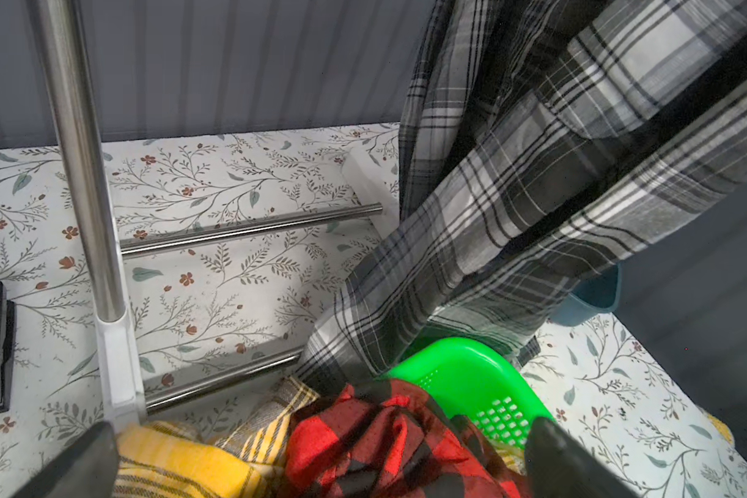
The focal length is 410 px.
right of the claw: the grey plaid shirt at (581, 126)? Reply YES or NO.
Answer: YES
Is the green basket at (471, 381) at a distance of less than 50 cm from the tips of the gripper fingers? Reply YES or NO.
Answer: YES
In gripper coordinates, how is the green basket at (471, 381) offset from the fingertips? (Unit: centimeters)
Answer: right by 15.2 cm, down by 24.0 cm, forward by 22.8 cm
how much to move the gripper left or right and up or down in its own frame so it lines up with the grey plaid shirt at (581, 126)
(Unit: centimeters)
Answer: right by 14.4 cm, up by 2.3 cm
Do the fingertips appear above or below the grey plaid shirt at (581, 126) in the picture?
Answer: below
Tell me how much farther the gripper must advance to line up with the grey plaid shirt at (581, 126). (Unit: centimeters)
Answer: ~15.7 cm
